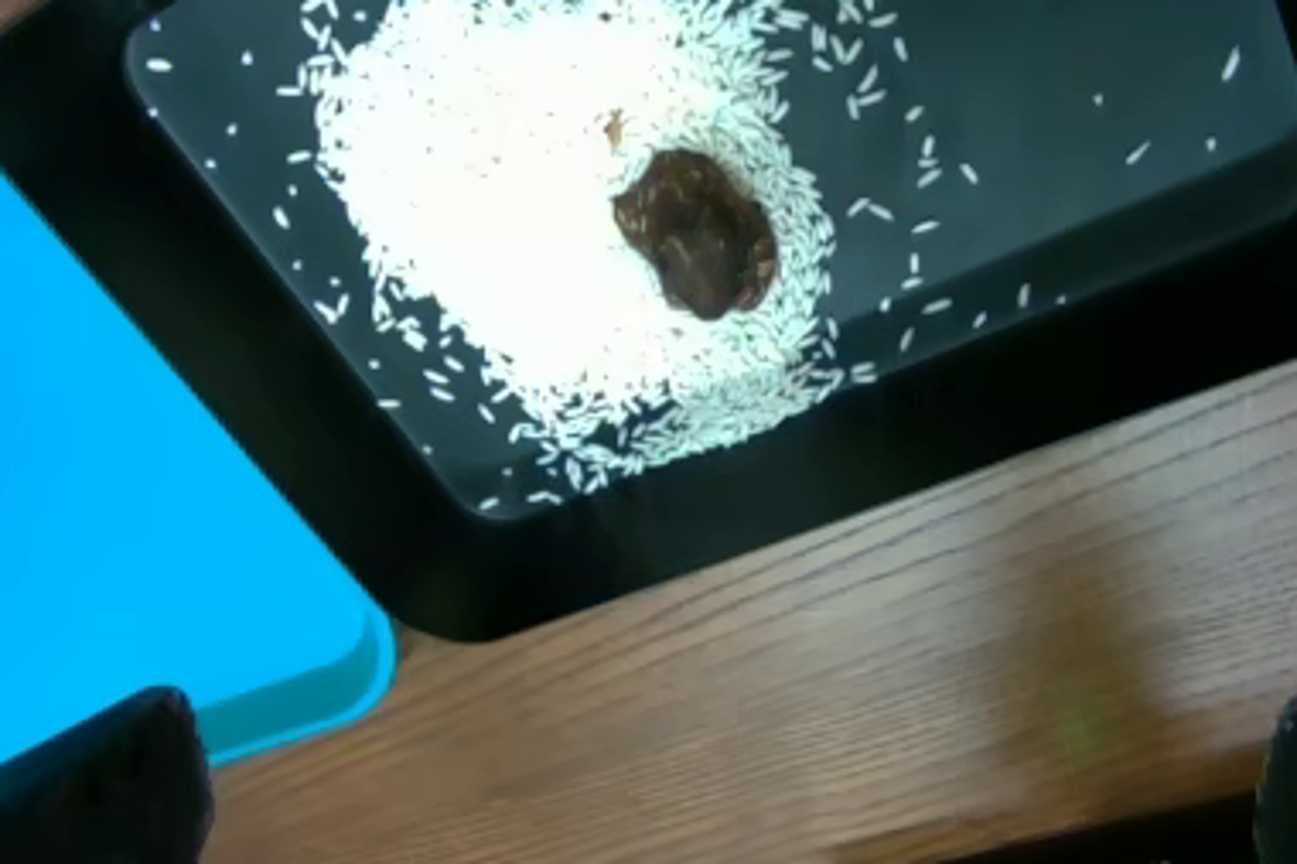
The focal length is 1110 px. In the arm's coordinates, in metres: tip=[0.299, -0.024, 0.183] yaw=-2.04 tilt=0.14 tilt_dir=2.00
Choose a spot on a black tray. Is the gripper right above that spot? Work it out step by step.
Black tray: pixel (1264, 244)
Going straight down, the gripper lands at: (801, 89)
Gap right in the picture ~ 0.109 m
Gap up in the picture ~ -0.032 m
Picture right, in the arm's axes = (cos(yaw), sin(yaw)) = (cos(-2.04), sin(-2.04)) = (-0.452, -0.892)
Picture up, in the arm's axes = (-sin(yaw), cos(yaw)) = (0.892, -0.452)
Move = gap right * picture right + gap up * picture up = 0.109 * (-0.452, -0.892) + (-0.032) * (0.892, -0.452) = (-0.078, -0.083) m
New position = tip + move = (0.299, -0.024) + (-0.078, -0.083) = (0.221, -0.107) m
Length of the move = sqrt((-0.078)**2 + (-0.083)**2) = 0.114 m
Lined up (within 0.02 m)? 0.114 >= 0.02, so no
